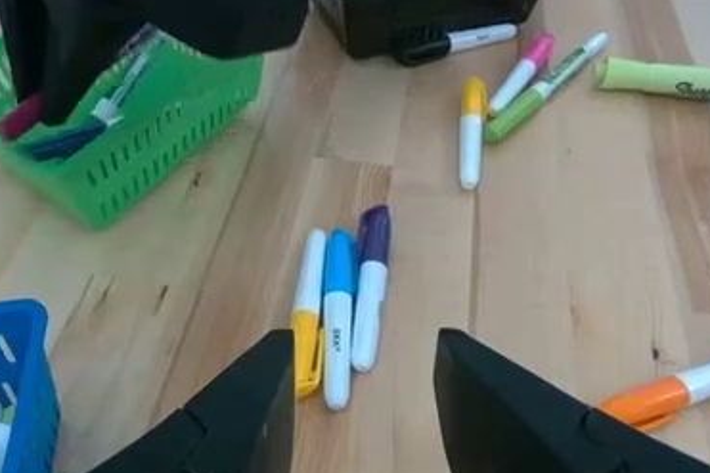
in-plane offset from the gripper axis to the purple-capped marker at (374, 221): 0.7 inches to the right; 1.2 inches down
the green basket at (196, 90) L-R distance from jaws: 2.7 inches to the left
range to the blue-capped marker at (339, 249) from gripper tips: 6.9 inches
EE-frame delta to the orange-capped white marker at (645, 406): 4.5 inches to the right; 3.1 inches down; 4.0 inches forward
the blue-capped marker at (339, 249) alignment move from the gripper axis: 0.1 inches to the right; 1.6 inches down
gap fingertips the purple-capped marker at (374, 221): 7.4 inches
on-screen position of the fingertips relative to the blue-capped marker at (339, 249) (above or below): below
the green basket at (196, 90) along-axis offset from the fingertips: 8.5 inches
